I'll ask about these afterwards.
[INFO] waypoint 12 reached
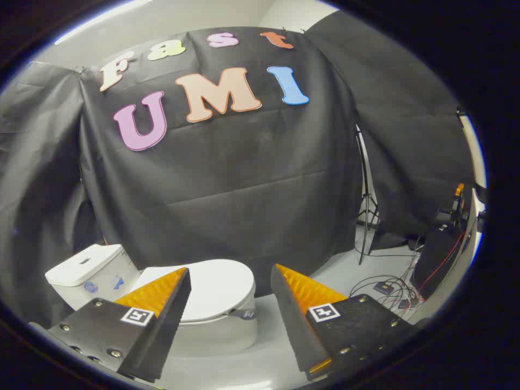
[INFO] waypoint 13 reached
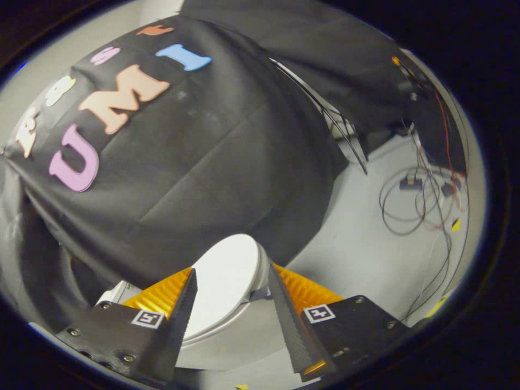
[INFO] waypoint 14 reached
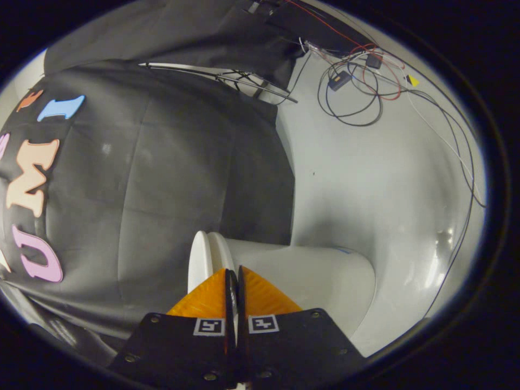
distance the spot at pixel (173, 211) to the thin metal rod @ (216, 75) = 80.1 centimeters.
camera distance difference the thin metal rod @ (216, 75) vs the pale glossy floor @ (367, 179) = 26.0 centimeters.
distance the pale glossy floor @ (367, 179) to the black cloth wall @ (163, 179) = 67.4 centimeters.
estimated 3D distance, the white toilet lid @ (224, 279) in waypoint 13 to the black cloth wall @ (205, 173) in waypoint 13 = 49.0 centimeters.
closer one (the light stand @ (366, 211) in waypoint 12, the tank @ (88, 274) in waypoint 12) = The tank.
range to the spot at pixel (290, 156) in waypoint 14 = 85.0 centimeters.
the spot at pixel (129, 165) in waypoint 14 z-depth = 51.4 centimeters.
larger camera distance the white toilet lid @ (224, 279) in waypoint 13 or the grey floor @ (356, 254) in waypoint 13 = The grey floor.
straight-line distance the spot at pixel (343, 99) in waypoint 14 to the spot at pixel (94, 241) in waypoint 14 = 109.7 centimeters.
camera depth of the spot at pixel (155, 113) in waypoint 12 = 67.3 centimeters.
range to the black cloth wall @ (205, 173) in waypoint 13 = 70.4 centimeters.
